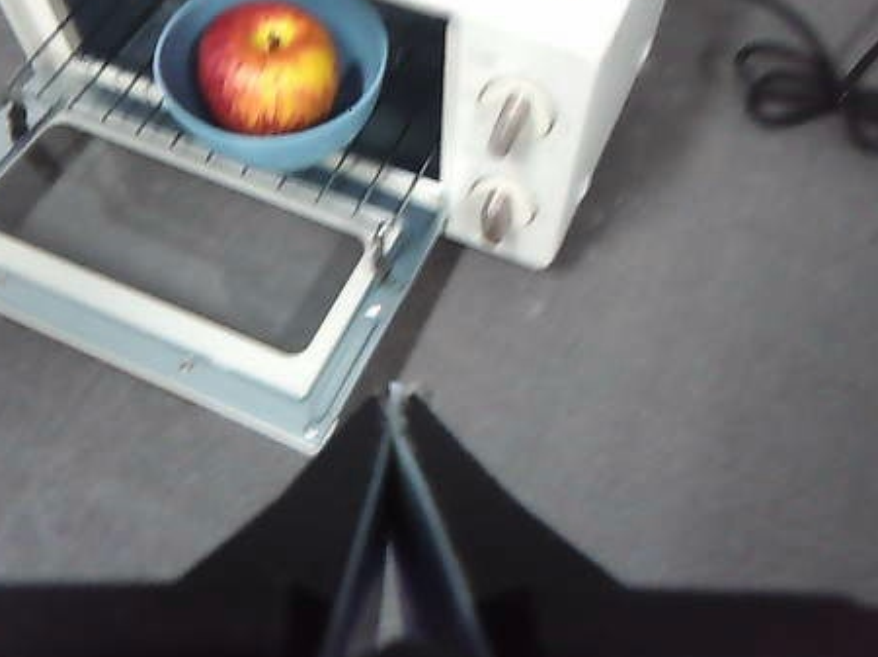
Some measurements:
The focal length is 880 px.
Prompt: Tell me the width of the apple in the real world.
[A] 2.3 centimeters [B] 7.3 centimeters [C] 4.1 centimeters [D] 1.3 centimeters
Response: [B]

